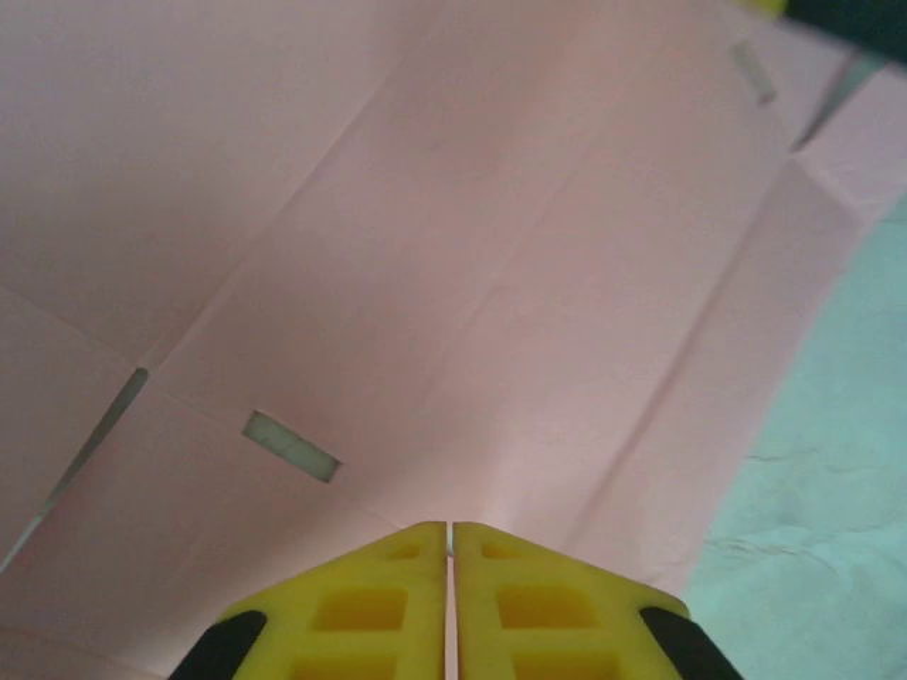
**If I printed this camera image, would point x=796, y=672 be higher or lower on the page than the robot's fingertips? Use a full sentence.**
Point x=796, y=672 is lower in the camera image.

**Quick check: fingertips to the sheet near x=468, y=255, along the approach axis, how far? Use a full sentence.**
Counting only the direction the gripper points, the sheet near x=468, y=255 is ahead of the jaw tips by 4.5 centimeters.

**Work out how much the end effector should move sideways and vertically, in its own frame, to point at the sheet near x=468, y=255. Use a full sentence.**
To line the gripper up with the sheet near x=468, y=255 in its own frame, it should move 0.4 centimeters to the right and 3.7 centimeters up.

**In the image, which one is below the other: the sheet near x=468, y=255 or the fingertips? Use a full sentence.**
In the image, the fingertips are below the sheet near x=468, y=255.

